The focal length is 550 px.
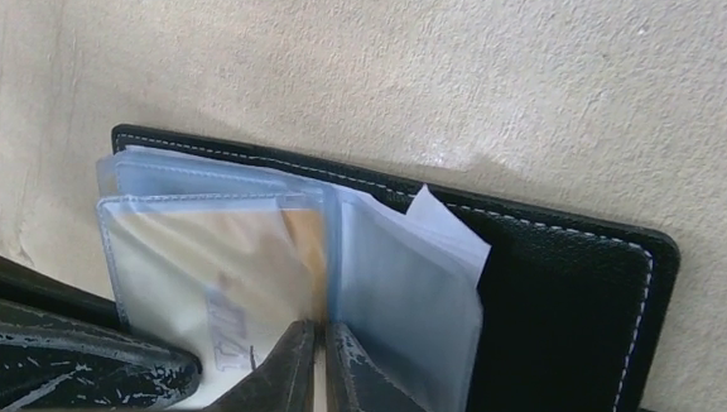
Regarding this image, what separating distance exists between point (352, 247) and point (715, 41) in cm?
8.1

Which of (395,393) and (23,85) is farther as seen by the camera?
(23,85)

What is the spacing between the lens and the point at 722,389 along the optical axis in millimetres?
105

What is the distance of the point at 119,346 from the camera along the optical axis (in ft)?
0.427

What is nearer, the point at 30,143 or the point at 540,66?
the point at 540,66

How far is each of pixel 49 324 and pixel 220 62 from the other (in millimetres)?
79

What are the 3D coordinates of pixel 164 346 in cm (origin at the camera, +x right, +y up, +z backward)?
(-5.4, -3.8, -14.4)

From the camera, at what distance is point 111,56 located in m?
0.170

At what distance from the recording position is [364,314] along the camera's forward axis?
0.135m

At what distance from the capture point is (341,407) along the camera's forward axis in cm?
8.3

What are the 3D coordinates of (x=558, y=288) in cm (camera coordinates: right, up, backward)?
(3.9, -1.7, -11.1)

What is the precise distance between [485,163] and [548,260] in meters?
0.024

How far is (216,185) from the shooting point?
5.54 inches

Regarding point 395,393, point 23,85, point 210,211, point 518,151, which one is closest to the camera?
point 395,393

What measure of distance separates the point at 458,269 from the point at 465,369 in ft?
0.075

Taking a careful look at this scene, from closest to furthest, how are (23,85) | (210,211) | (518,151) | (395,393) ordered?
(395,393)
(518,151)
(210,211)
(23,85)

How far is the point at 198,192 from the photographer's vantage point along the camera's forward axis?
0.467ft

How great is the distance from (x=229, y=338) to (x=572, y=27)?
0.113 metres

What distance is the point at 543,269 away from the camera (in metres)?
0.112

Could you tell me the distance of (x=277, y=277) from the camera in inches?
5.59

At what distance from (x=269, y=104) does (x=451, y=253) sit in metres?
0.062

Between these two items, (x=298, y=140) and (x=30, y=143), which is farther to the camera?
(x=30, y=143)

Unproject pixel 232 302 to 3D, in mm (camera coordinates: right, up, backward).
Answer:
(-36, -26, -147)
